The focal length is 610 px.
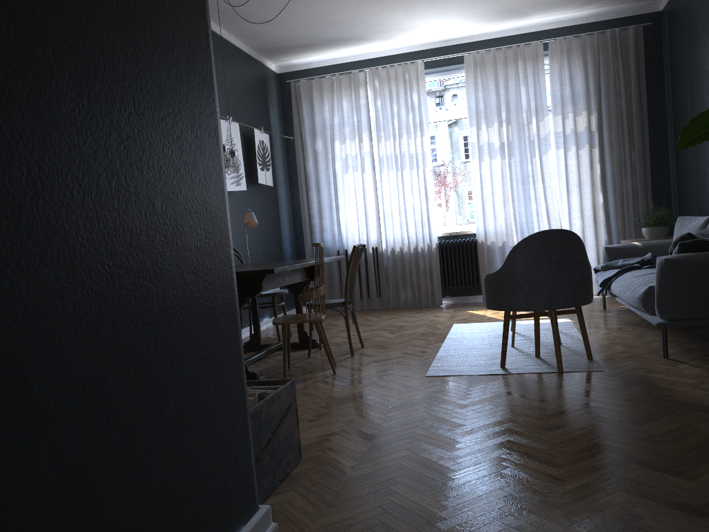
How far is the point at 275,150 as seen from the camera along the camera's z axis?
23.7 feet

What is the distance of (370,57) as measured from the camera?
23.6 feet

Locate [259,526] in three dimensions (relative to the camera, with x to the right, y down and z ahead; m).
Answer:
(-0.27, 0.72, 1.77)

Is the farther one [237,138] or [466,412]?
[237,138]

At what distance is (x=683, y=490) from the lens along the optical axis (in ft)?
6.13

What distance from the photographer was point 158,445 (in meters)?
1.35

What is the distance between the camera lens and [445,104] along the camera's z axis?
725 centimetres

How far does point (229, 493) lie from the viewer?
1657 millimetres

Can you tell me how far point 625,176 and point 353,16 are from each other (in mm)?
3258

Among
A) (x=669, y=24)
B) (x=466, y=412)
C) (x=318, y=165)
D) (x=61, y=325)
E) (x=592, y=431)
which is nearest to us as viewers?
(x=61, y=325)

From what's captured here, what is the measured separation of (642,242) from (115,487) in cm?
529

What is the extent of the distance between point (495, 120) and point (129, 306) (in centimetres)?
610

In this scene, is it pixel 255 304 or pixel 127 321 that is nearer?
pixel 127 321

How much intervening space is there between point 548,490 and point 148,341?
4.42ft

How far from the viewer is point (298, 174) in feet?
24.0

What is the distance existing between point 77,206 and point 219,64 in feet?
17.1

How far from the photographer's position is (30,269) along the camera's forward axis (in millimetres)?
1027

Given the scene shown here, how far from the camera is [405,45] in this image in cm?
700

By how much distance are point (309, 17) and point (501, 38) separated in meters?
2.28

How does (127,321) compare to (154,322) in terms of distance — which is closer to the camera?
(127,321)

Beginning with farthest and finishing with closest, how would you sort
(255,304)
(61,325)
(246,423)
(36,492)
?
(255,304) > (246,423) > (61,325) > (36,492)

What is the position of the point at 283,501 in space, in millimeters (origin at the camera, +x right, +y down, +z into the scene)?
(-238, 754, 2056)

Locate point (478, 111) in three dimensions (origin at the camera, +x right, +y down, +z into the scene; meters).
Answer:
(1.37, -1.80, 6.74)
